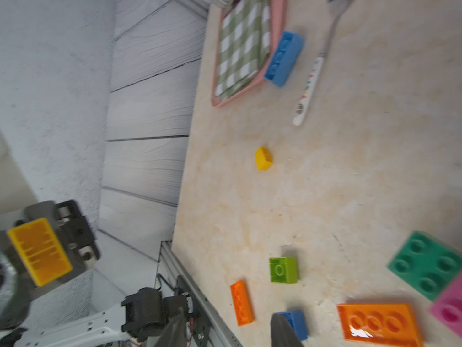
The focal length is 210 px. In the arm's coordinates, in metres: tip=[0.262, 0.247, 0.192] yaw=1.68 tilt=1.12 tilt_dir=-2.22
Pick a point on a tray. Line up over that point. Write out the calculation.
Tray: at (235, 96)
Going straight down, the gripper lands at: (395, 285)
Offset right in the image ~ -0.232 m
Offset up in the image ~ 0.317 m
Image right, in the arm's axes = (cos(yaw), sin(yaw)) = (cos(1.68), sin(1.68)) = (-0.109, 0.994)
Image up, in the arm's axes = (-sin(yaw), cos(yaw)) = (-0.994, -0.109)
Move = offset right * image right + offset up * image up = -0.232 * (-0.109, 0.994) + 0.317 * (-0.994, -0.109) = (-0.290, -0.265) m
Goal = tip + move = (0.262, 0.247) + (-0.290, -0.265) = (-0.028, -0.018) m
Distance to move = sqrt((-0.290)**2 + (-0.265)**2) = 0.393 m
Lined up already (within 0.02 m)? 0.393 >= 0.02, so no
